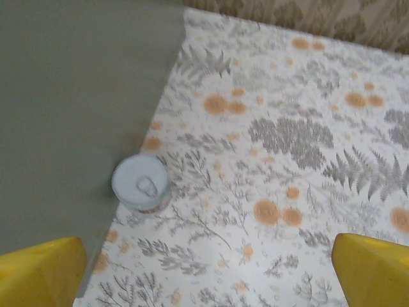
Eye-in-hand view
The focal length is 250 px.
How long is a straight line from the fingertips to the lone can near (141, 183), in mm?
264

